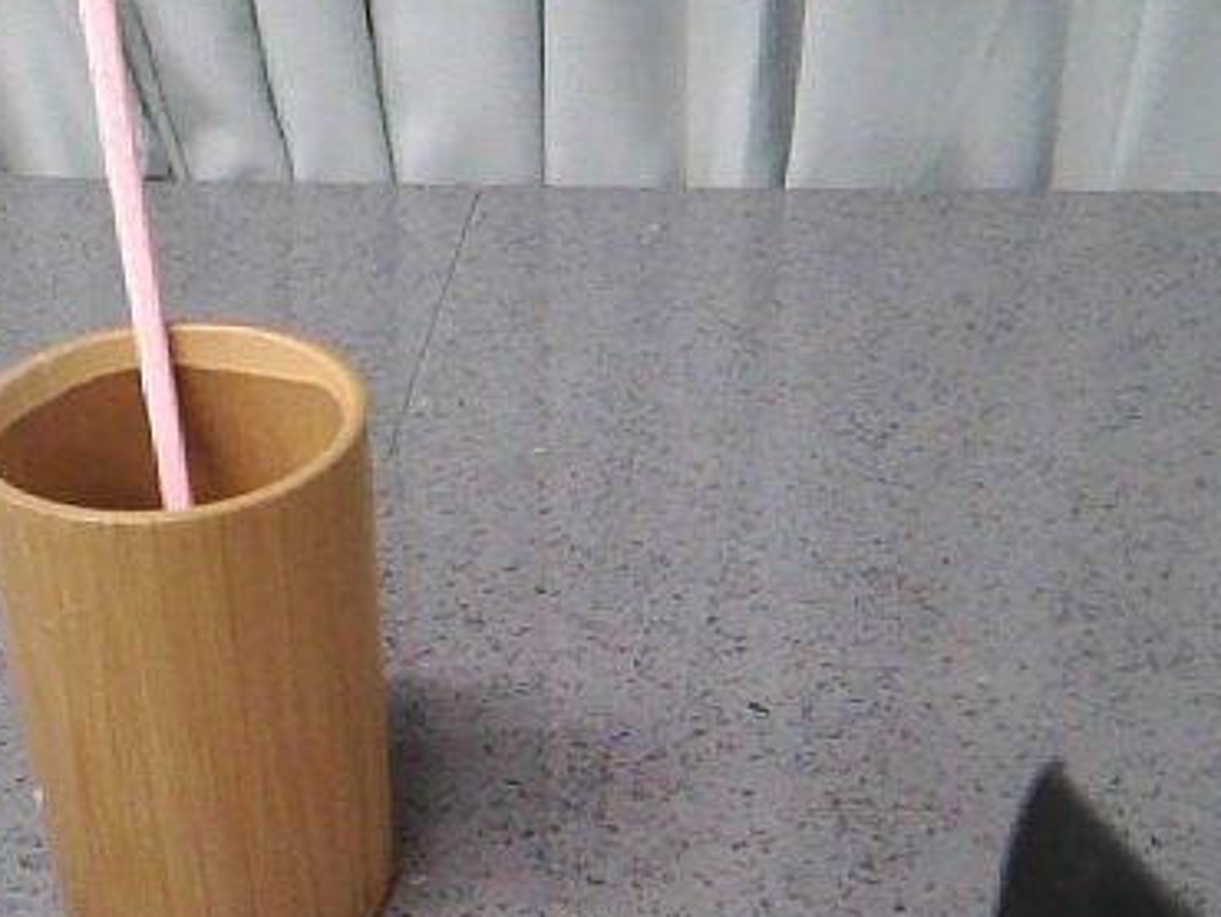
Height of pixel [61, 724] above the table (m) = 0.08
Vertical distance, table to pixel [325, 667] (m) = 0.08
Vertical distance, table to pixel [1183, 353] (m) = 0.00
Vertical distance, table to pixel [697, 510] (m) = 0.00
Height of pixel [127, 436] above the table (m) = 0.11
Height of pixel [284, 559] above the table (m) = 0.11
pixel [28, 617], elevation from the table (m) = 0.10
